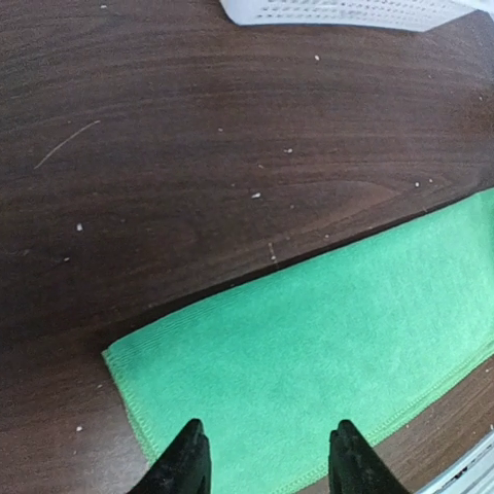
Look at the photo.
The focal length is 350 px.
the move, not forward, that aims the claw at the basket @ x=397, y=14 in millimeters? Digits only. Use signs: + is right and up. 136, 202
Is the green towel @ x=363, y=331 within a radius of 200 mm around the gripper fingertips? (yes/no) Yes
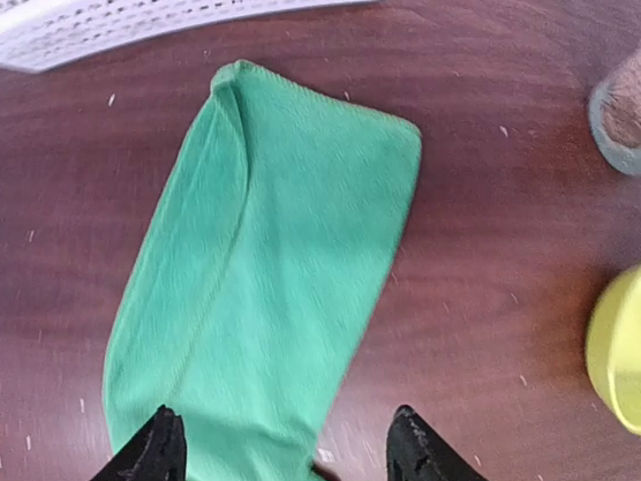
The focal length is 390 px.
the move, not forward, that aims the claw at the basket @ x=16, y=7 in millimeters? Digits only. Use signs: + is right and up. -134, 126
Is the green towel @ x=263, y=267 within a radius of 200 mm around the gripper fingertips? (yes/no) Yes
